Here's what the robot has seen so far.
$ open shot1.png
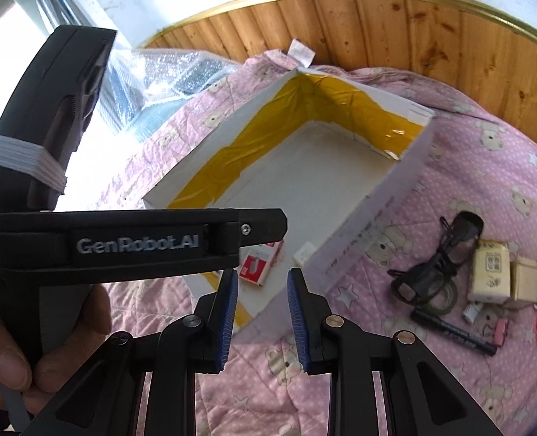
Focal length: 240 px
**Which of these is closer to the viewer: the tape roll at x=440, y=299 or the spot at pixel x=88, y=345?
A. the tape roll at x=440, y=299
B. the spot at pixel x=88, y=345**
B.

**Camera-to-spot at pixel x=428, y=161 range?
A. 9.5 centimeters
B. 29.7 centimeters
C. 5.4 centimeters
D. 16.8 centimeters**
B.

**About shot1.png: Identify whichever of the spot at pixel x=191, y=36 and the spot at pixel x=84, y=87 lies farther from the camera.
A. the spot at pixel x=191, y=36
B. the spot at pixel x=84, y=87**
A.

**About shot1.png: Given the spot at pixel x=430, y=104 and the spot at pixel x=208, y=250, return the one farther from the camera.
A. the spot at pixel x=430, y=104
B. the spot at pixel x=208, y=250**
A.

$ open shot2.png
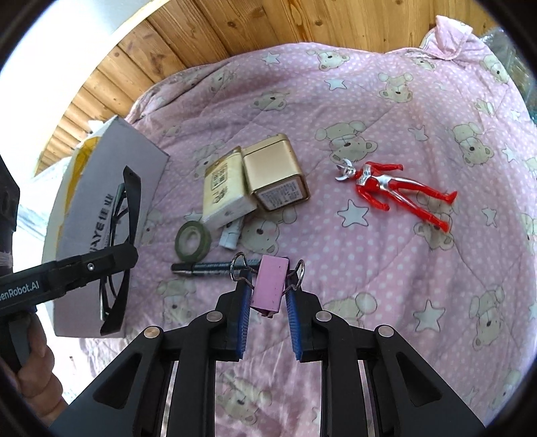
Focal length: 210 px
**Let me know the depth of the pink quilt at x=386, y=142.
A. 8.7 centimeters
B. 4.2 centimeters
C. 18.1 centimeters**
C.

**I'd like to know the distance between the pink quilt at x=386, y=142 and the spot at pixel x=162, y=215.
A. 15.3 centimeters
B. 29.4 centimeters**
B.

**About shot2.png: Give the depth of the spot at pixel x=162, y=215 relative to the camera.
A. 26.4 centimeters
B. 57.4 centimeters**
A.

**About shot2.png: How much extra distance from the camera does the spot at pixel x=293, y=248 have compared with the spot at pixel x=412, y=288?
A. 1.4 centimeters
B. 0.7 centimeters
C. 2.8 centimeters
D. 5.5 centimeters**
D.

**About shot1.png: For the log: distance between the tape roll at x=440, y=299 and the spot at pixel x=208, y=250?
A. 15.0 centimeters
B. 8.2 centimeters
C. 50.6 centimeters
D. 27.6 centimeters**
D.

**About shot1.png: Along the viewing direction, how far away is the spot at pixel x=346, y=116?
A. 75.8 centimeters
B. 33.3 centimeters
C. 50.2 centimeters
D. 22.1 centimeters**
B.

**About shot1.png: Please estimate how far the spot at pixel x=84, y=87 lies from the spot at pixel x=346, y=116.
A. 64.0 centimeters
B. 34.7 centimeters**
B.

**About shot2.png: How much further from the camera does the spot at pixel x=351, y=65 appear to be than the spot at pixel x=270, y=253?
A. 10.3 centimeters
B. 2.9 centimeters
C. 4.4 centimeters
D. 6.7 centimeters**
B.

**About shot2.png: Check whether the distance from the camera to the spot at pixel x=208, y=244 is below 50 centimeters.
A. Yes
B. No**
A.

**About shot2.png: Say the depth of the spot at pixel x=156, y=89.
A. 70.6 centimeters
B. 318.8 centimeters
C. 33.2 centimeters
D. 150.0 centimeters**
C.

